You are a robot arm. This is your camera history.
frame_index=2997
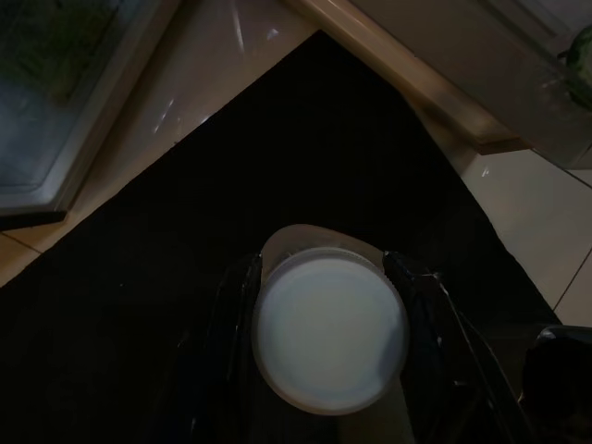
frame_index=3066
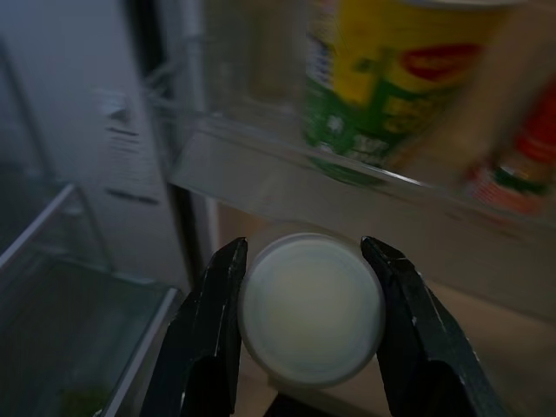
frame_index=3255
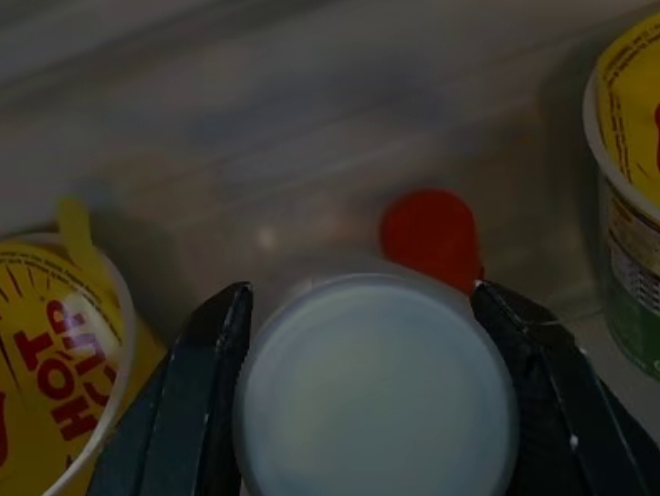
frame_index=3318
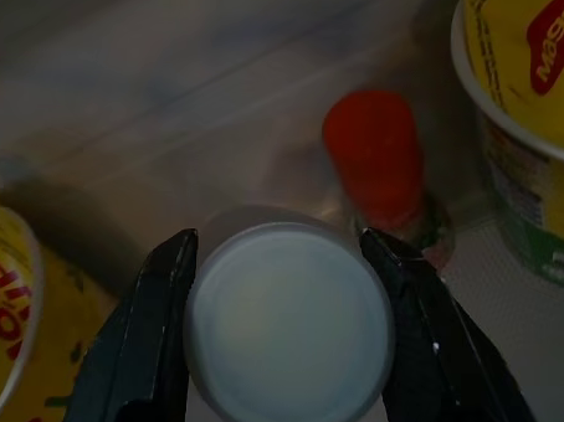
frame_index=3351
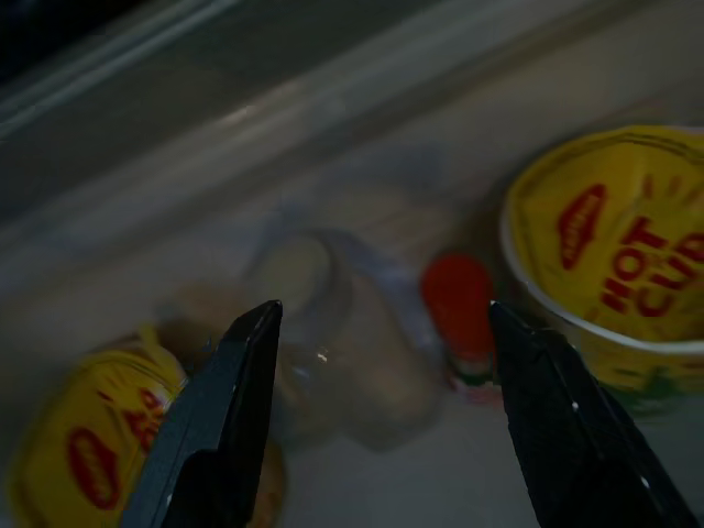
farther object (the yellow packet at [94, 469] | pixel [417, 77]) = yellow packet at [94, 469]
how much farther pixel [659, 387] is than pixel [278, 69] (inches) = 1.0
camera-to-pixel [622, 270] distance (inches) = 6.6
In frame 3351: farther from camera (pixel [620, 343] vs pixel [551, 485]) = pixel [620, 343]
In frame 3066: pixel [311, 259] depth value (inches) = 3.5
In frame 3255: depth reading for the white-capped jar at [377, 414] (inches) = 3.2
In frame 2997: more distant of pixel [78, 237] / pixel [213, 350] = pixel [78, 237]
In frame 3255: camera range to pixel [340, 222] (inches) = 8.6
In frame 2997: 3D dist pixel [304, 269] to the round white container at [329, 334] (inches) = 0.6
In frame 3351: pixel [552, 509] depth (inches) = 2.8
